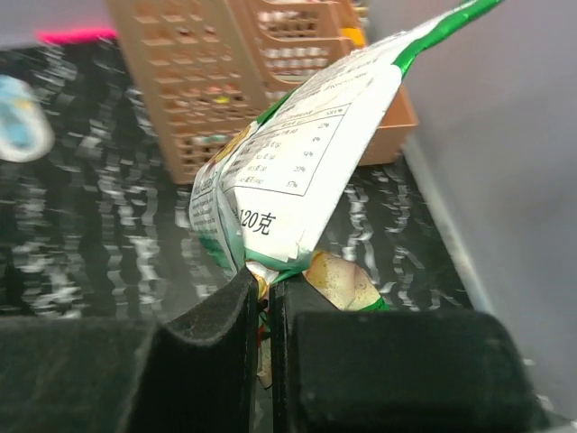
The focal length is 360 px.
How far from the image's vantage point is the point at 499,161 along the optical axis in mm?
426

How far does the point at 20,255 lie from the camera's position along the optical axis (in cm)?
42.6

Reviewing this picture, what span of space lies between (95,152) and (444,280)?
1.676ft

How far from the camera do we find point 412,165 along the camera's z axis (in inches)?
21.23

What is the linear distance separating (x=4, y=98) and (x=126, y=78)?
0.561ft

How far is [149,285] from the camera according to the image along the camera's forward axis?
42.7 centimetres

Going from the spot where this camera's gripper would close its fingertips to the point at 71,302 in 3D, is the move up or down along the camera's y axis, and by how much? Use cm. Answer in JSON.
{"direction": "down", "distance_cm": 8.0}

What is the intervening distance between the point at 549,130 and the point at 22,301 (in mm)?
603

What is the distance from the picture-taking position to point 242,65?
12.82 inches

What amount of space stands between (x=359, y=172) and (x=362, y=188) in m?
0.028

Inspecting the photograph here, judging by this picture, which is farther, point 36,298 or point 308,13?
point 308,13

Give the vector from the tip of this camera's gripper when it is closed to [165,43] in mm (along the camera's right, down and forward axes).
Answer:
(-94, -163, 142)

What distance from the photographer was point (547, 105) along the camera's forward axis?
353 mm

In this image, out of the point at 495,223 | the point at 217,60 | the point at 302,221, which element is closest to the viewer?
the point at 302,221

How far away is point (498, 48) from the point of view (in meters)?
0.399

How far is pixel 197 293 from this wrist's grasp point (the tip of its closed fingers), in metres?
0.307

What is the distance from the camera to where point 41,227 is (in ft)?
1.452

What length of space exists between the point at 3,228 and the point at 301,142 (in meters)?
0.488

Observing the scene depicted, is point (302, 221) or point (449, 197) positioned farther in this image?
point (449, 197)

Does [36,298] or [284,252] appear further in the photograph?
[36,298]

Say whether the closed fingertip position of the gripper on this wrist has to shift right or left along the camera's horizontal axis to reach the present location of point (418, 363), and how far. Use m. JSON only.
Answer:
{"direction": "right", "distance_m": 0.020}

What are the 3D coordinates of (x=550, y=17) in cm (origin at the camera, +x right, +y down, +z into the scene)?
(25.0, -19.3, 33.6)

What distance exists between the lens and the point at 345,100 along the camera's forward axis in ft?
0.359

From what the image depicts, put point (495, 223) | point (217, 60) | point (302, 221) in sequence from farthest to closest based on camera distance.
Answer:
1. point (495, 223)
2. point (217, 60)
3. point (302, 221)

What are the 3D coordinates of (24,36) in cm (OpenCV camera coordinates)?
(-42.7, -29.6, 56.6)

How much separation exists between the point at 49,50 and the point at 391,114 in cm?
54.5

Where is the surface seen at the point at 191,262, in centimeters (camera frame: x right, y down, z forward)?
(-12.2, 5.3, 44.4)
